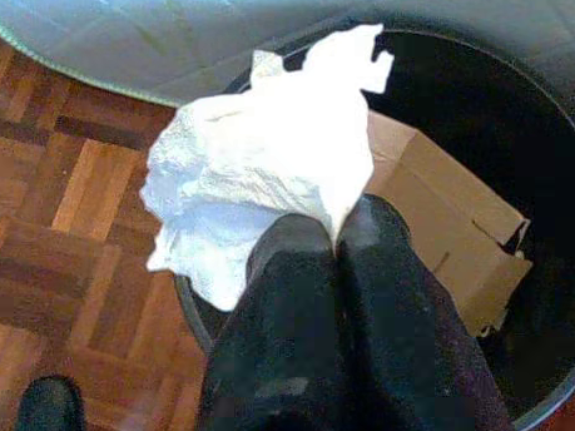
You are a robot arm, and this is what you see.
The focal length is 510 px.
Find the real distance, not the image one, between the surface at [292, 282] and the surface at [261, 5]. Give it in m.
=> around 0.383 m
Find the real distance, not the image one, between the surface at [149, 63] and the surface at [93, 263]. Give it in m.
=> around 0.267 m
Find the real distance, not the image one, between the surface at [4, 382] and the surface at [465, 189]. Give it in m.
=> around 0.581 m
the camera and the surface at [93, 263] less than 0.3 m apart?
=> no
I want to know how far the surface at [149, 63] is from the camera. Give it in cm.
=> around 56.6 cm
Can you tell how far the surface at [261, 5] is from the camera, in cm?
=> around 40.1 cm
